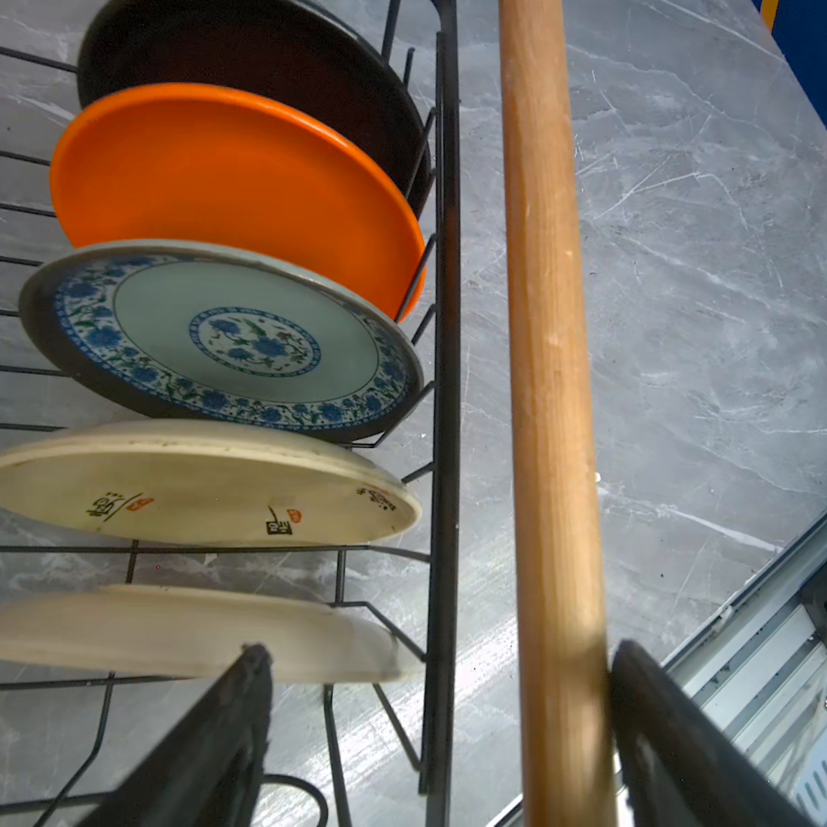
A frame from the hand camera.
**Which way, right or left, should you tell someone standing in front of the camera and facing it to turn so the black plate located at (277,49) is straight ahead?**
right

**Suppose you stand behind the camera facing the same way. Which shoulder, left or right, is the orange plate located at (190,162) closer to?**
left

